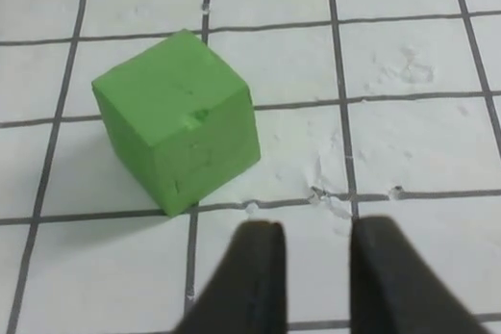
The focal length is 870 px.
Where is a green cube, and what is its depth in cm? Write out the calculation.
Pixel: (172, 96)
Edges: (139, 55), (224, 184)
Apparent size = sqrt((224 - 139)^2 + (184 - 55)^2) = 154 px
Real size ≈ 4.4 cm
Distance from the camera = focal length * real size / apparent size = 870 * 4.4 / 154 = 24.9 cm
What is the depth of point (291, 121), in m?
0.271
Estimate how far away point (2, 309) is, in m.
0.233
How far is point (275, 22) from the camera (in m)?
0.305
